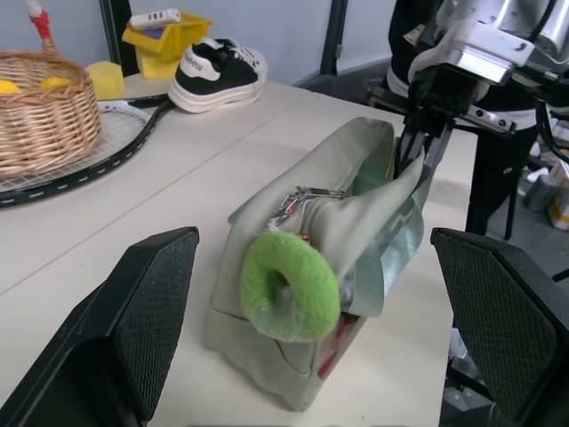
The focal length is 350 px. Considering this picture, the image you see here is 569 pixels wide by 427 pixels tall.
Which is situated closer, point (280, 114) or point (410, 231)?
point (410, 231)

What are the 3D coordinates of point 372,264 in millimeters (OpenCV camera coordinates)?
(55, 31, 219)

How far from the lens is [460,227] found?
0.462 m

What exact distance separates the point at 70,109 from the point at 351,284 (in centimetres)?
41.6

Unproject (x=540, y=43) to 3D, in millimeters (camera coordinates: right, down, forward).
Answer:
(186, -126, 252)

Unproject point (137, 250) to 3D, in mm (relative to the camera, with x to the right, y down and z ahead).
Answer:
(-33, 8, 78)

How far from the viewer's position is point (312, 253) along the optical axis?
0.547 feet

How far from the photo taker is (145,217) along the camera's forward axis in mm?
413

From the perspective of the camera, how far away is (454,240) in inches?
3.51

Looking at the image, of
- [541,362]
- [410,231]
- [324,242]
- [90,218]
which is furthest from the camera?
[90,218]

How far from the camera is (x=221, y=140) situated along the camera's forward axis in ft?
1.920

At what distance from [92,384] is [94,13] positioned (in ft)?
3.496

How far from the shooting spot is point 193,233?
100mm

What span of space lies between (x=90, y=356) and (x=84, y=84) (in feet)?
1.639

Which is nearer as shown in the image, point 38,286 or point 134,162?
point 38,286

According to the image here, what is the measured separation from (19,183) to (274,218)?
15.30 inches

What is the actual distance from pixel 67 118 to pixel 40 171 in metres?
0.074

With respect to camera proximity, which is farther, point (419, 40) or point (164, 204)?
point (164, 204)

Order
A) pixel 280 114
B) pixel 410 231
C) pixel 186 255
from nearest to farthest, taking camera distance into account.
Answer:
pixel 186 255 → pixel 410 231 → pixel 280 114

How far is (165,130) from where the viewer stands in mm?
595

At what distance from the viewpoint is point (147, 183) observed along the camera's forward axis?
468 millimetres

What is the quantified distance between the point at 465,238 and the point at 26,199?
470 mm

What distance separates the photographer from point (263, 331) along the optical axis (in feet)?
0.603
